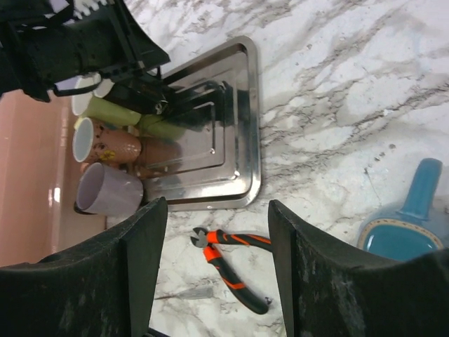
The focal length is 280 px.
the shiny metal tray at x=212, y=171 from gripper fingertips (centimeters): 27.8
